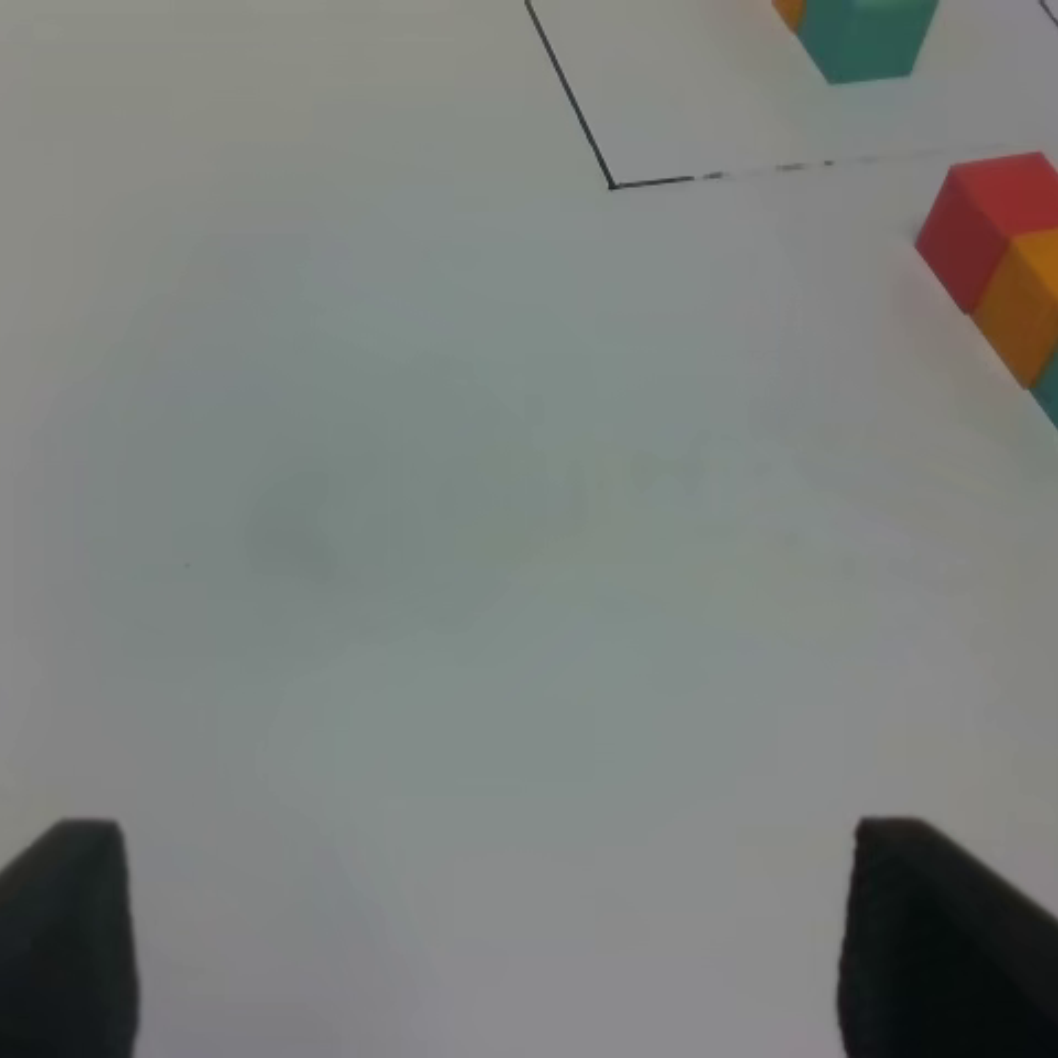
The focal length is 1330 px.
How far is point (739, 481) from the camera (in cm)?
44.4
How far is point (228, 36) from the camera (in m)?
0.57
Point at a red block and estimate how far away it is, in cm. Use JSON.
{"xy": [995, 199], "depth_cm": 47.9}
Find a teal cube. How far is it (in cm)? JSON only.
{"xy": [854, 38], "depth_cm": 55.9}
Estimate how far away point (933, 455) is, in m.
0.46
